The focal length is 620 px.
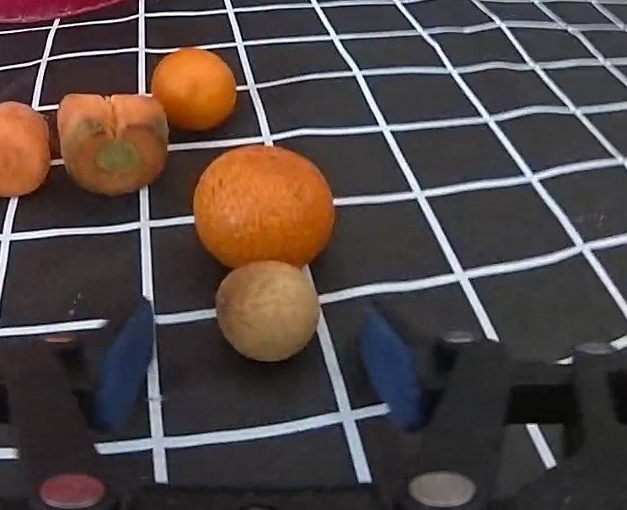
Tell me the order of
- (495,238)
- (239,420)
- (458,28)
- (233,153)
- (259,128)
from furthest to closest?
(458,28), (259,128), (495,238), (233,153), (239,420)

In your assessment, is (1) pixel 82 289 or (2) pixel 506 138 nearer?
(1) pixel 82 289

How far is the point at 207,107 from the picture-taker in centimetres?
21.6

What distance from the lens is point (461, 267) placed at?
0.626ft

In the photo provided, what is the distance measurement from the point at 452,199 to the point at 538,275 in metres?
0.042

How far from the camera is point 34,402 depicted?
7.4cm

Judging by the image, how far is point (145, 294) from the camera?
17.5 cm

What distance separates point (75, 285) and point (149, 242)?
0.028 m

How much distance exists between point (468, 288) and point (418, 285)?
1.5 cm

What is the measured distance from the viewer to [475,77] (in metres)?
0.271

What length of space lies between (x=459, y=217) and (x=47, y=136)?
14.1 centimetres

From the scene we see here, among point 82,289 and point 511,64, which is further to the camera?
point 511,64

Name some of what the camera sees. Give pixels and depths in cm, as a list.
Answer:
- small round yellow-brown fruit (267, 309): 15.2 cm

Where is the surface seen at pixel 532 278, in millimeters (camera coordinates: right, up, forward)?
(68, -9, 188)

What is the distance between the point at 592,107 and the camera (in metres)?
0.260

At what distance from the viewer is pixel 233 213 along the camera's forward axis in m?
0.163

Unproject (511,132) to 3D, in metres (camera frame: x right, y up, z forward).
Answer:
(0.081, 0.047, 0.243)

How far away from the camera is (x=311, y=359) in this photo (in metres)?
0.164
